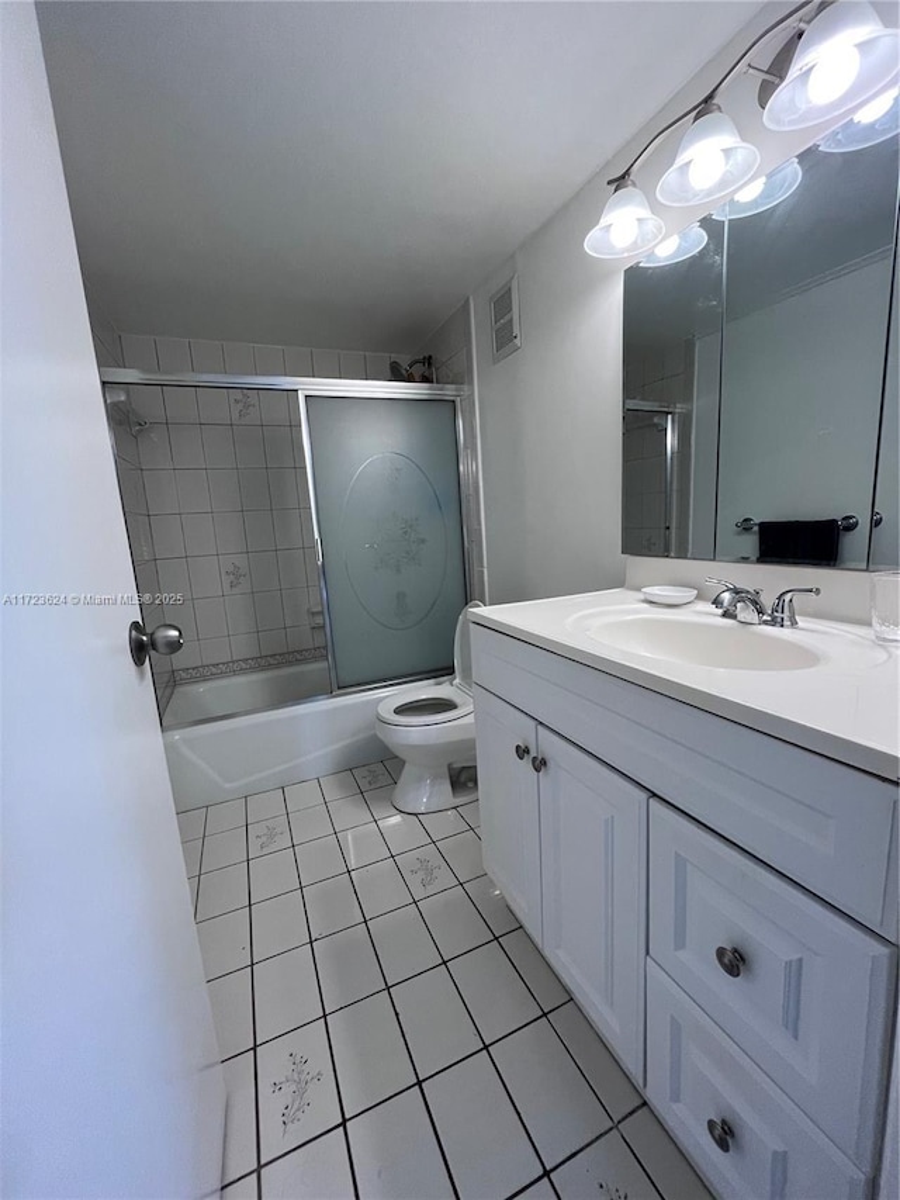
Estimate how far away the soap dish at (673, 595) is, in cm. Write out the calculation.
Edges: (641, 594), (697, 597)
Real span ≈ 14.4 cm
Apparent span = √((697 - 641)² + (597 - 594)²) = 56 px
Focal length ≈ 470 px
Depth = focal length × real span / apparent span = 470 × 14.4 / 56 = 120.9 cm
